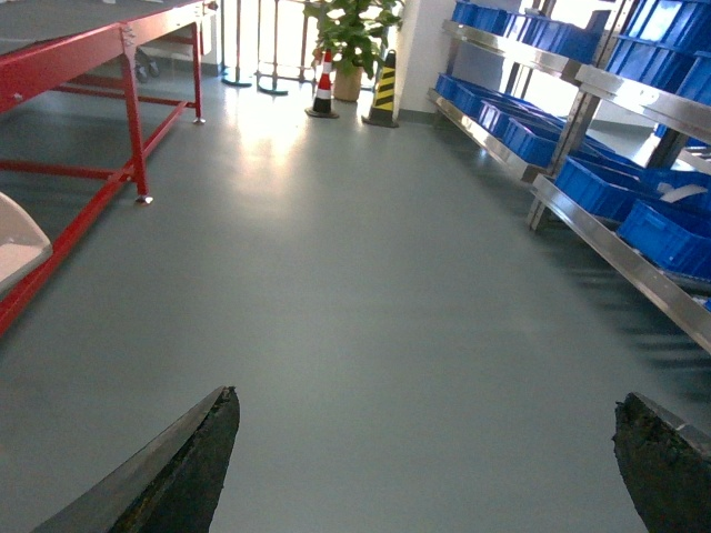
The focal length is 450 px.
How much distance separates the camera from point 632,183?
7.560 ft

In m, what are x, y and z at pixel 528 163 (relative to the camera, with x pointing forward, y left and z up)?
(2.573, -0.948, 0.662)

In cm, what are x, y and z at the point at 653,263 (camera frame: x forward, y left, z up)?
(178.7, -116.9, 5.5)

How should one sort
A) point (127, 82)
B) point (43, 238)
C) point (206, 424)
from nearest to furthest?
1. point (206, 424)
2. point (43, 238)
3. point (127, 82)

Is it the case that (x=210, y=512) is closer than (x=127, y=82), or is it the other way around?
(x=210, y=512)

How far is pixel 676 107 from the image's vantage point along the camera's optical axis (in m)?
1.625

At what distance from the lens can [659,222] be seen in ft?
5.858

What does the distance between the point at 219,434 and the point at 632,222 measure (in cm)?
219.3

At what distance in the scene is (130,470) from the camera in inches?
2.85

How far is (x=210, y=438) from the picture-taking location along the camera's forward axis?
8.3 cm

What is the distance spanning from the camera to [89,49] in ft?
4.637

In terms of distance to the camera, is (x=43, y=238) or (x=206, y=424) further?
(x=43, y=238)

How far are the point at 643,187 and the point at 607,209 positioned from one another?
44.1 cm

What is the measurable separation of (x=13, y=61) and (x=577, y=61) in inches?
89.53

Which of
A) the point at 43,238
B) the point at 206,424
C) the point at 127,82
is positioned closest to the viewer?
the point at 206,424

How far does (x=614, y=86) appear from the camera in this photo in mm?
1942

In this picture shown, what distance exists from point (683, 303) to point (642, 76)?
39.15 inches

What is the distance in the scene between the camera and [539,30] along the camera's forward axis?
2.525 meters

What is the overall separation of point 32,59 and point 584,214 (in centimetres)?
211.6

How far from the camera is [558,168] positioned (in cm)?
250.7

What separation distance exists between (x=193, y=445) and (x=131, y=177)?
94.96 inches

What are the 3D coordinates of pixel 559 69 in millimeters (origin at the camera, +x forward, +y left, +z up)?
(2309, -1017, 1095)
